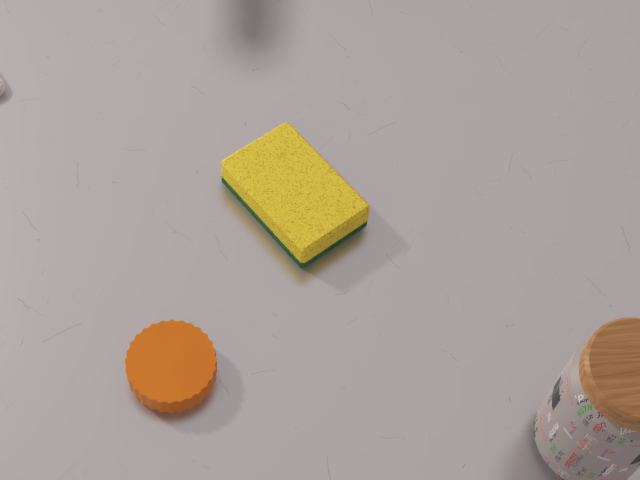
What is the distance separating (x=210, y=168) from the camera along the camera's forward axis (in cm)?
74.3

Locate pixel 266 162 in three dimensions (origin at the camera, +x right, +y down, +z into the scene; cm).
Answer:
(-3.7, -5.4, 71.9)

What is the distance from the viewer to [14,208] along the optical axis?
0.71 meters

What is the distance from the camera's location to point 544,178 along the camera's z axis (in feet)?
2.50

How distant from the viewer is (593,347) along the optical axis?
0.57 meters

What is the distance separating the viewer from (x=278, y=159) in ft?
2.37

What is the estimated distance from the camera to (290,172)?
71.6 cm

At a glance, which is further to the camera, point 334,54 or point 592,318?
point 334,54

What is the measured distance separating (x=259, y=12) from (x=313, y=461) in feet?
1.23

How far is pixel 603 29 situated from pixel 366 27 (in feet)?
0.64

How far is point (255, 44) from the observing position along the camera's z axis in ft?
2.65

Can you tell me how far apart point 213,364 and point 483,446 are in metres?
0.18

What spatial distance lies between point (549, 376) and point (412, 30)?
0.31 metres

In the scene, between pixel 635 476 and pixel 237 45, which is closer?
pixel 635 476

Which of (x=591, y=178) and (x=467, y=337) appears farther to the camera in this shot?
(x=591, y=178)

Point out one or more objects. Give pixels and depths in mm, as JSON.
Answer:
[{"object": "sponge", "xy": [294, 194], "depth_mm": 707}]

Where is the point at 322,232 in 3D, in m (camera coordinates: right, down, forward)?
(0.002, -0.005, 0.693)

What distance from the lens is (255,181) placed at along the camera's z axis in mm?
710
